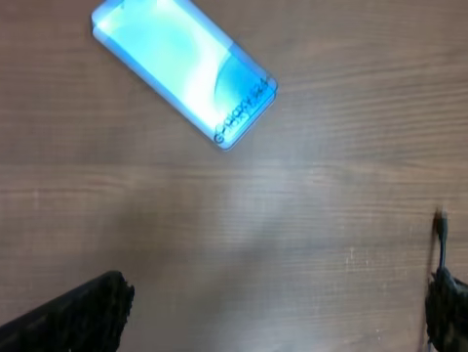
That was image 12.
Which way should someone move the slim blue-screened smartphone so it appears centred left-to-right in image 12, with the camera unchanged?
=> right
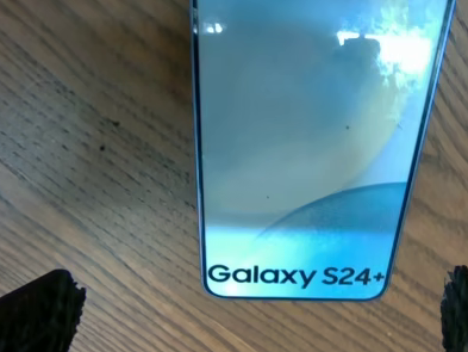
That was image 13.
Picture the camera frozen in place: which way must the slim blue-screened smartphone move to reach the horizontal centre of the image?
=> left
